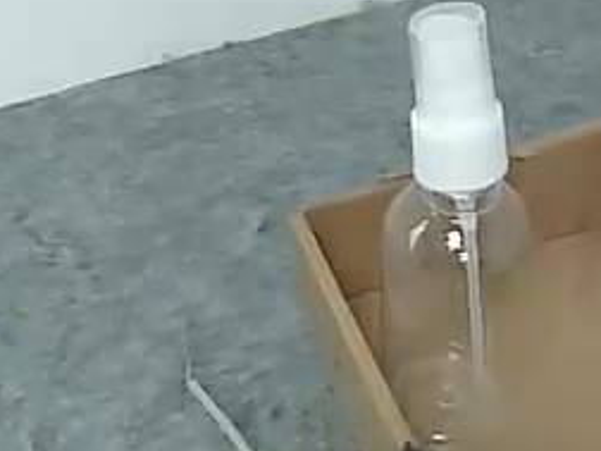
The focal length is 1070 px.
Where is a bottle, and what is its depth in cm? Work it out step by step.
Pixel: (456, 237)
Opposite edges: (382, 235), (530, 235)
Apparent size = 530 - 382 = 148 px
Physical size ≈ 3.7 cm
Depth = focal length × physical size / apparent size = 1070 × 3.7 / 148 = 26.8 cm
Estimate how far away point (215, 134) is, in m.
0.404
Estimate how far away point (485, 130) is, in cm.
24.5
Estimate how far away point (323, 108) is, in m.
0.406
